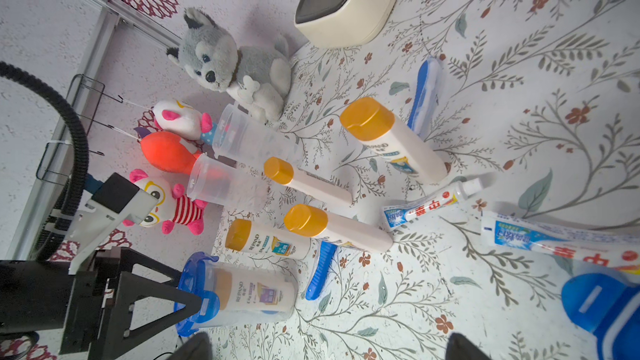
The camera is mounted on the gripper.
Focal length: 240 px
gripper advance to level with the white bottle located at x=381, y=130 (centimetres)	12.1
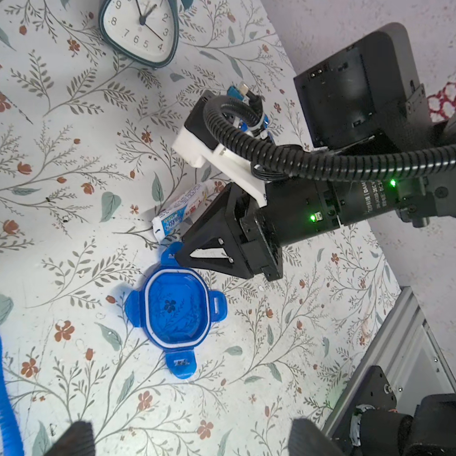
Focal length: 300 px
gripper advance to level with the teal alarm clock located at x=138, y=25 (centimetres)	33.7
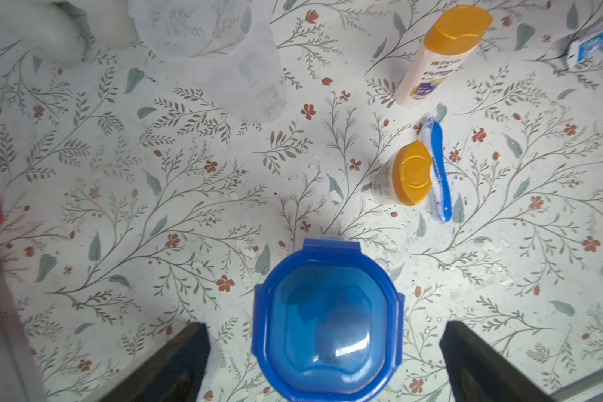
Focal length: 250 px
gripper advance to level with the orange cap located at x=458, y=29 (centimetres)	14.6
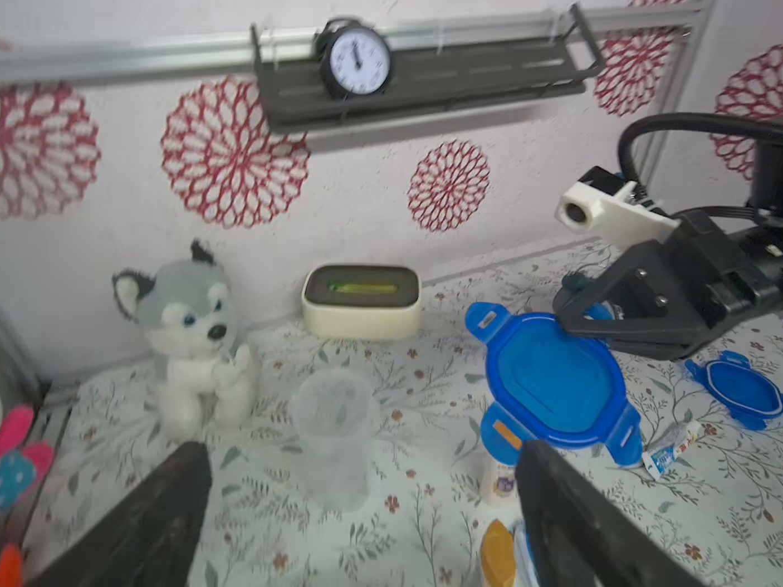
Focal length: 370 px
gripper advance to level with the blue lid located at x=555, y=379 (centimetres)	11.0
